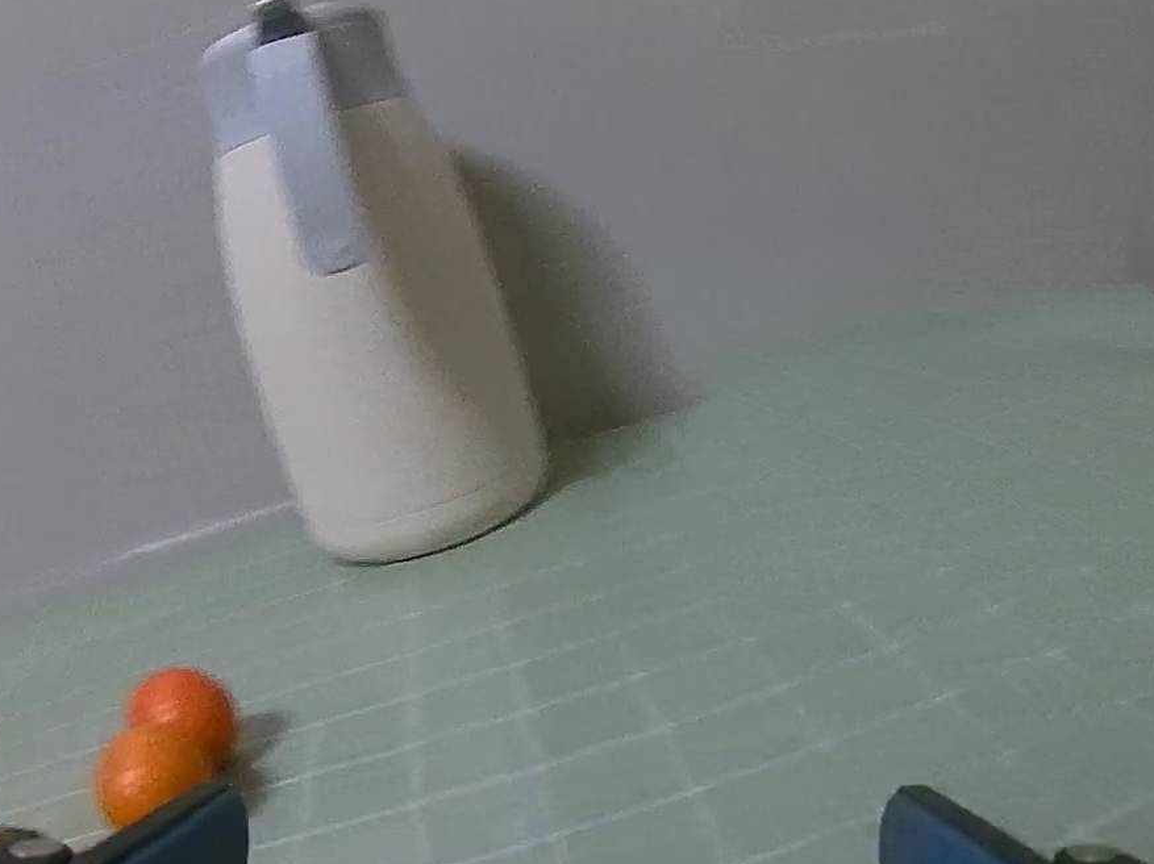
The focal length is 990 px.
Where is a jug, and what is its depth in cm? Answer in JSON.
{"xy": [367, 307], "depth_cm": 43.0}
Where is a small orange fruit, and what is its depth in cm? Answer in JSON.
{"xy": [148, 763], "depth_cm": 28.2}
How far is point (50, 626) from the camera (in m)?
0.547
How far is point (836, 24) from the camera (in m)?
0.540
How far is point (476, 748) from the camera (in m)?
0.310
